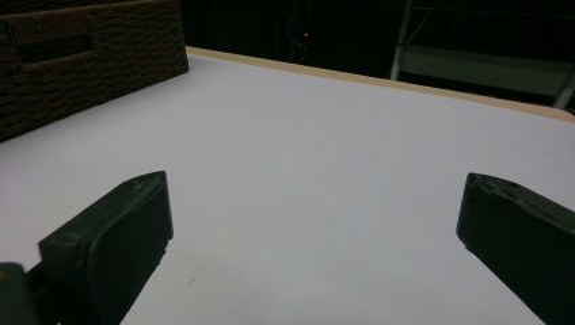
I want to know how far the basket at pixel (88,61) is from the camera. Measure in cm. 38.1
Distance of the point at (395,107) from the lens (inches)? 15.4
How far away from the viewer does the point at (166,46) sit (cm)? 46.8
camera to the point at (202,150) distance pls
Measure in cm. 31.6
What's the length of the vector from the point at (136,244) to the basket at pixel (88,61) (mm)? 411
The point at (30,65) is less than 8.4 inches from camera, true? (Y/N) N.
